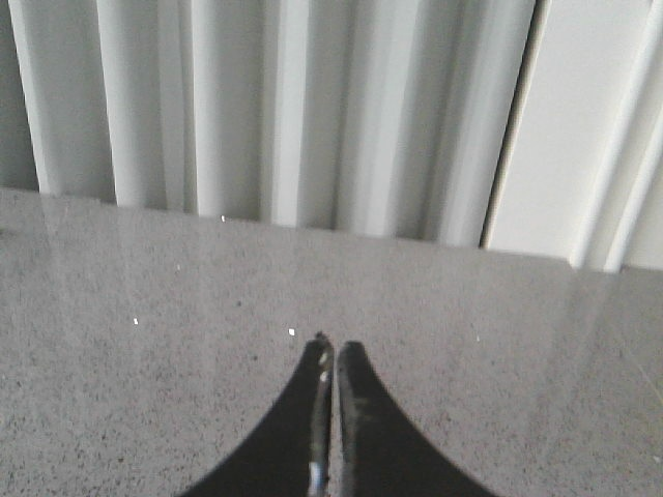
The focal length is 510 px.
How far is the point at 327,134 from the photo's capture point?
0.695 metres

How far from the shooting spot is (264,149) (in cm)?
72.3

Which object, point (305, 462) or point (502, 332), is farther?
point (502, 332)

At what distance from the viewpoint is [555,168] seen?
0.662 m

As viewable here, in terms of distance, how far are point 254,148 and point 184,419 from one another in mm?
421

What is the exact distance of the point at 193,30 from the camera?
637 mm

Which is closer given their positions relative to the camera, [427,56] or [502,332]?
[502,332]

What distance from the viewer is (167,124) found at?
714 millimetres

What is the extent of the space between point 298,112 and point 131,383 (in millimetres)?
392

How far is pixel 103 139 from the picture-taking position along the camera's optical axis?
73.2cm

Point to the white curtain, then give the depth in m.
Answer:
(312, 104), 0.663 m

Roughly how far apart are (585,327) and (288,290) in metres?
0.333

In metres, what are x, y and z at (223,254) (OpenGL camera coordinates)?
(-0.142, -0.021, -0.642)

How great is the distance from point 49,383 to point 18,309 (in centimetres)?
12.7

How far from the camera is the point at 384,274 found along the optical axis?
0.633 meters

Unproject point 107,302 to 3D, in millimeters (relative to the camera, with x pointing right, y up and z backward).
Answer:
(-236, -68, -528)

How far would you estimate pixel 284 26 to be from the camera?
63.2 cm

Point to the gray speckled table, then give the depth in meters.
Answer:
(156,393), 0.419 meters

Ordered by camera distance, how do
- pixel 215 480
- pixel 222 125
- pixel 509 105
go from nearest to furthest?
pixel 215 480, pixel 509 105, pixel 222 125
